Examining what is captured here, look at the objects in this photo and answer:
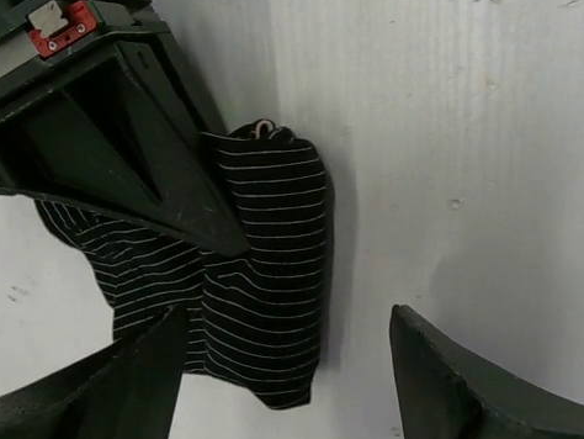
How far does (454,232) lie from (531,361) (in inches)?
1.98

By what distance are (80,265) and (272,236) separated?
0.483ft

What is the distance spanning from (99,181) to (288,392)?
0.103 metres

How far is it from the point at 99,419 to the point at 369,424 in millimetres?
134

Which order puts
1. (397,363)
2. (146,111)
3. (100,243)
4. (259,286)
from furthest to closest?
(100,243)
(259,286)
(146,111)
(397,363)

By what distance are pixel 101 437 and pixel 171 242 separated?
124 millimetres

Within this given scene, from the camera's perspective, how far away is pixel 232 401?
22.6 cm

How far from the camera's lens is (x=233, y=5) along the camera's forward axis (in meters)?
0.195

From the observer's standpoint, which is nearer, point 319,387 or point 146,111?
point 146,111

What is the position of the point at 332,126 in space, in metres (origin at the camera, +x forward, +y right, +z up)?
(0.181, 0.015, 0.035)

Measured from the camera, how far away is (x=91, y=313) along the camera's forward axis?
0.271 meters

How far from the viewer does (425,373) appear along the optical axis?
10.3 centimetres

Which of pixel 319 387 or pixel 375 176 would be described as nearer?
pixel 375 176

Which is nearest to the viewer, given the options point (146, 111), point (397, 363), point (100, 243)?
point (397, 363)

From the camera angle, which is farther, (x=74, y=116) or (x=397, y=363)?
(x=74, y=116)

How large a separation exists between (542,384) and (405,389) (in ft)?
0.209

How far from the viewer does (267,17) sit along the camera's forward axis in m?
0.189

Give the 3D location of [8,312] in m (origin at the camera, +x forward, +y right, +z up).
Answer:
(0.316, -0.183, -0.060)

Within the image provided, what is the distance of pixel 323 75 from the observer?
0.180 metres

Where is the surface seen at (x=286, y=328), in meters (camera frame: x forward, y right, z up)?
(0.178, -0.002, -0.041)

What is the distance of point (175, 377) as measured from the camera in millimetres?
131

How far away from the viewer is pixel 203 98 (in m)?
0.187

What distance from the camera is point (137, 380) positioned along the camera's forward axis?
101 millimetres
